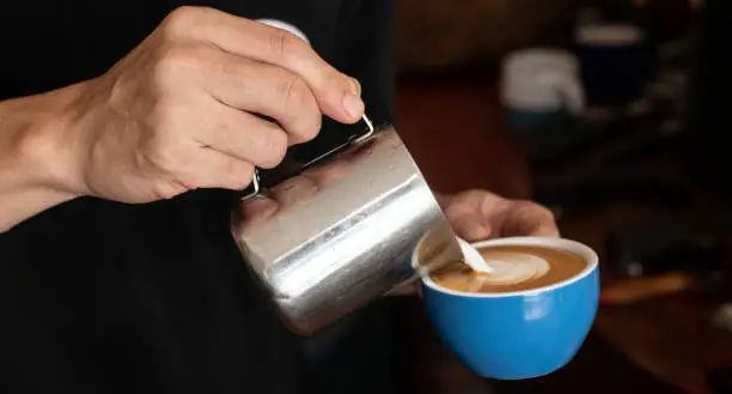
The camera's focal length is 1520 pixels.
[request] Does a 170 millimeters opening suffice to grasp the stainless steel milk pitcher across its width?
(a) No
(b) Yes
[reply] (b)
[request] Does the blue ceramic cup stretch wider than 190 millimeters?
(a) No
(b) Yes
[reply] (a)
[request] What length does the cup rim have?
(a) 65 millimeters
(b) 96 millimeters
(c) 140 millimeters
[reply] (b)
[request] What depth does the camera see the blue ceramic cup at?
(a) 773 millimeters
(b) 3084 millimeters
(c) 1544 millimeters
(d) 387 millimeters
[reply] (a)
